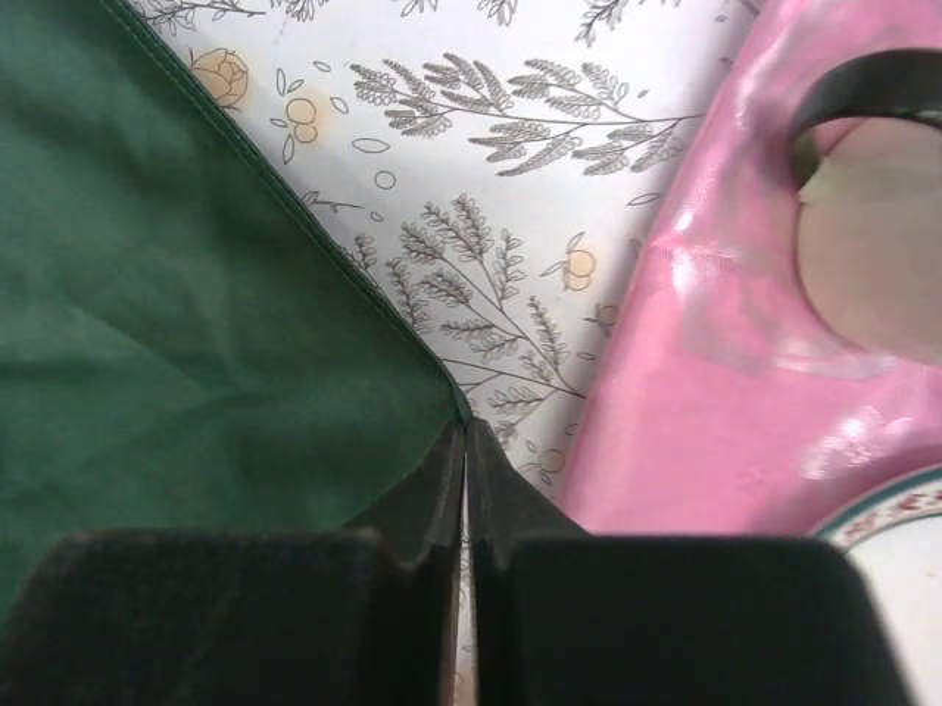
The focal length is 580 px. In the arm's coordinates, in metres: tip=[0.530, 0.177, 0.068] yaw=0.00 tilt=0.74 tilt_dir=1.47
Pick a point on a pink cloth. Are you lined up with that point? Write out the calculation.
Pink cloth: at (733, 419)
Spot straight below the gripper: (455, 396)
Offset right in the image: about 0.092 m
Offset up in the image: about -0.007 m
Image right, in the arm's axes = (cos(yaw), sin(yaw)) = (cos(0.00), sin(0.00)) = (1.000, 0.000)
Image up, in the arm's axes = (-sin(yaw), cos(yaw)) = (0.000, 1.000)
Move = offset right * image right + offset up * image up = 0.092 * (1.000, 0.000) + (-0.007) * (0.000, 1.000) = (0.092, -0.007) m
Goal = tip + move = (0.530, 0.177) + (0.092, -0.007) = (0.622, 0.170) m
Distance to move = sqrt(0.092^2 + (-0.007)^2) = 0.092 m
Lined up (within 0.02 m)? 0.092 >= 0.02, so no
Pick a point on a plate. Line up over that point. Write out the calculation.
Plate: at (888, 530)
Spot straight below the gripper: (455, 396)
Offset right in the image: about 0.156 m
Offset up in the image: about -0.050 m
Image right, in the arm's axes = (cos(yaw), sin(yaw)) = (cos(0.00), sin(0.00)) = (1.000, 0.000)
Image up, in the arm's axes = (-sin(yaw), cos(yaw)) = (0.000, 1.000)
Move = offset right * image right + offset up * image up = 0.156 * (1.000, 0.000) + (-0.050) * (0.000, 1.000) = (0.156, -0.050) m
Goal = tip + move = (0.530, 0.177) + (0.156, -0.050) = (0.686, 0.127) m
Distance to move = sqrt(0.156^2 + (-0.050)^2) = 0.164 m
Already lined up (within 0.02 m)? 0.164 >= 0.02, so no
